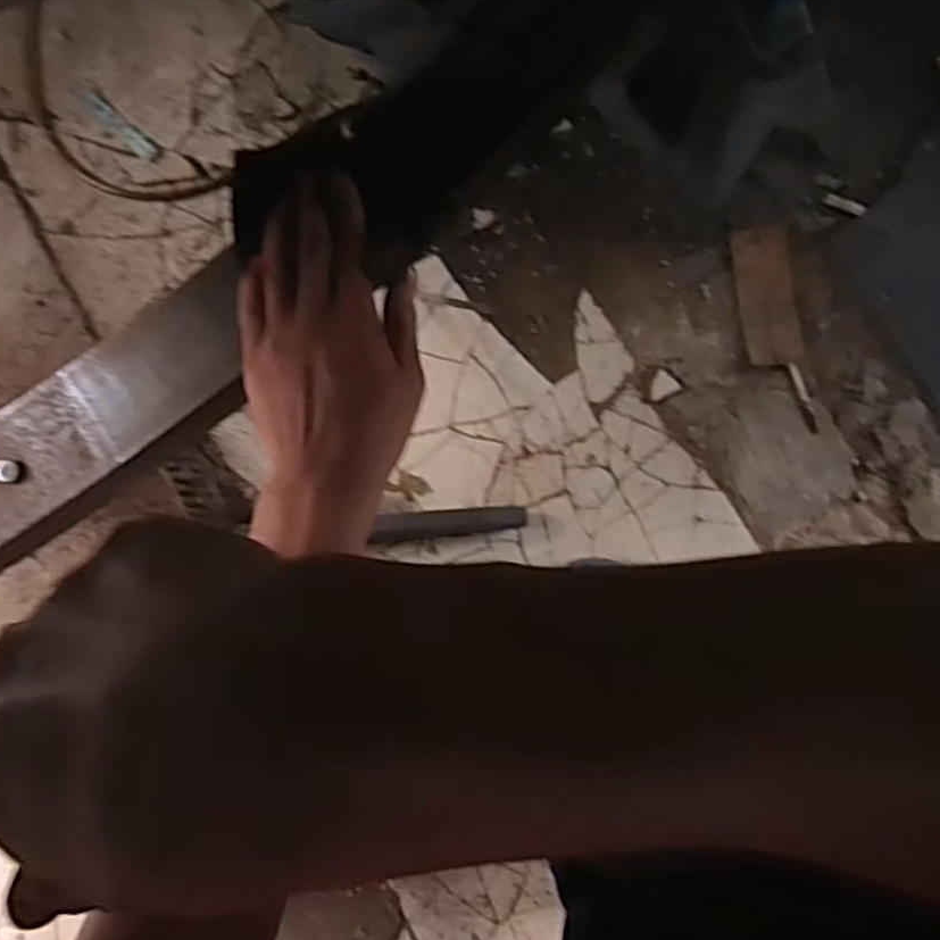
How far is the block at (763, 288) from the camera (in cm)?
68.4
